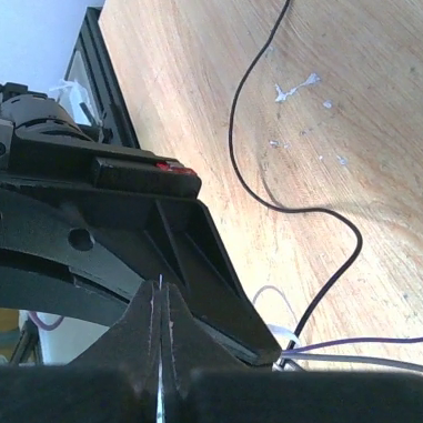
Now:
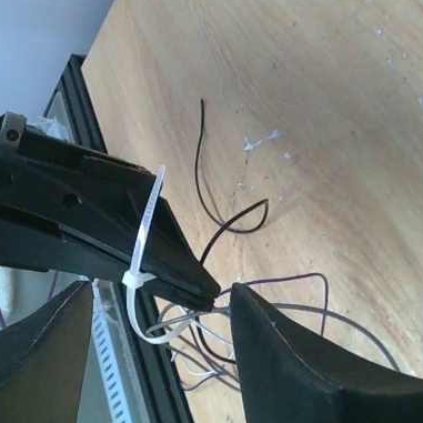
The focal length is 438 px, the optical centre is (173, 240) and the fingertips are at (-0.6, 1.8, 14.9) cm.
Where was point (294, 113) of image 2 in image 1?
[335, 50]
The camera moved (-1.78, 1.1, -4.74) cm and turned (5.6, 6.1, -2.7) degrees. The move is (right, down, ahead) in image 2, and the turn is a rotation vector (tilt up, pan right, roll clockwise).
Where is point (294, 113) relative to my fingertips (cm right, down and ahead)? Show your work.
Same point in image 1: (335, 50)
Lens distortion: small
With the camera's turn undone = (335, 50) rotated by (-5.6, -6.1, 2.7) degrees = (286, 110)
Disparity in x = 286 - 294 = -8 px, too small to triangulate
Depth ~ 34.2 cm
Right of the camera = (x - centre x) * depth / focal length = (294 - 173) * 34.2 / 438 = 9.4 cm
Down from the camera = (y - centre y) * depth / focal length = (113 - 240) * 34.2 / 438 = -9.9 cm
From the fingertips = (right, down, depth) - fingertips = (9.4, -9.9, 34.2) - (-0.6, 1.8, 14.9) = (10.0, -11.7, 19.3) cm
Would closing now pinch that exact spot? no
